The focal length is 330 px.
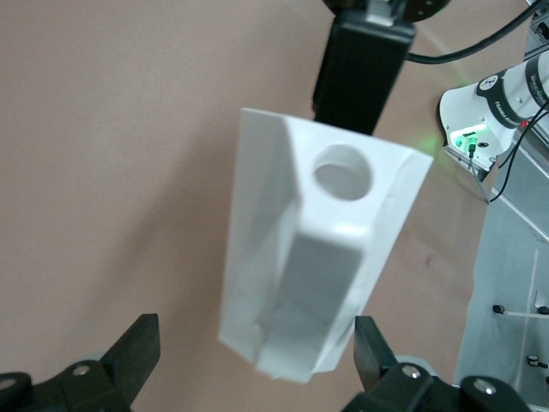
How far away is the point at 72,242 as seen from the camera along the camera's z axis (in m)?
0.43

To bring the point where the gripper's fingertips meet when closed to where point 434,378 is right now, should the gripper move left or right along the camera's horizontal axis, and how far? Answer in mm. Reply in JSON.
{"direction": "right", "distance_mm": 62}

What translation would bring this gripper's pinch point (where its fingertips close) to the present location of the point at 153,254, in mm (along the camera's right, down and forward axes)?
(-164, 1, 305)

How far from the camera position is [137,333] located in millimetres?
130

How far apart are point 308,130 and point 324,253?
4.3 cm

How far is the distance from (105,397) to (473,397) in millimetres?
99

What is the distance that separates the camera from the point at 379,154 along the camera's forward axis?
0.12 metres

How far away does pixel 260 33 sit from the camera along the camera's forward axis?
59.8cm

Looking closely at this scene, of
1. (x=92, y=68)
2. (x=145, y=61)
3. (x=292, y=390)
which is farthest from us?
(x=292, y=390)

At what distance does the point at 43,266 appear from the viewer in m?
0.41

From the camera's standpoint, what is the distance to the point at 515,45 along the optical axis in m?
1.01

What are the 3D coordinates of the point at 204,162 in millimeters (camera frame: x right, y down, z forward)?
(-113, -73, 520)

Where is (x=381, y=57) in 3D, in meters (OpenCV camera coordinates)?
(0.049, -0.072, 0.157)

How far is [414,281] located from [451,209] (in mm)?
209

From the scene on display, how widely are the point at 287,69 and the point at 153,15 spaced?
9.37 inches

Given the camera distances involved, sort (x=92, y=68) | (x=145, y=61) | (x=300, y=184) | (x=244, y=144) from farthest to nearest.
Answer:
(x=145, y=61)
(x=92, y=68)
(x=244, y=144)
(x=300, y=184)

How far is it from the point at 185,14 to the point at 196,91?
0.13m

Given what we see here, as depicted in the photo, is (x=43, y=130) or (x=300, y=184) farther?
(x=43, y=130)

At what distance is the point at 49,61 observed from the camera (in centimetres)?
44.1

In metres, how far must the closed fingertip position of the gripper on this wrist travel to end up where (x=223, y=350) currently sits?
0.37

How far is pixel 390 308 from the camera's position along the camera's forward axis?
25.68 inches

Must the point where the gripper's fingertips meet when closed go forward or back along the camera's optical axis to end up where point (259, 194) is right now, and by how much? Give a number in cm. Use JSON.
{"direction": "back", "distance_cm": 2.7}

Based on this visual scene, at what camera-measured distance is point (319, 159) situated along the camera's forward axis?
0.11m

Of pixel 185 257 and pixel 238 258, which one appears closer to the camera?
pixel 238 258

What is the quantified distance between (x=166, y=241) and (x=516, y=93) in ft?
2.26

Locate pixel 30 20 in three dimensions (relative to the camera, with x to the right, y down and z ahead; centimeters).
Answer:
(-32.7, -25.1, 43.8)

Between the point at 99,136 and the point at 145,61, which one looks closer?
the point at 99,136
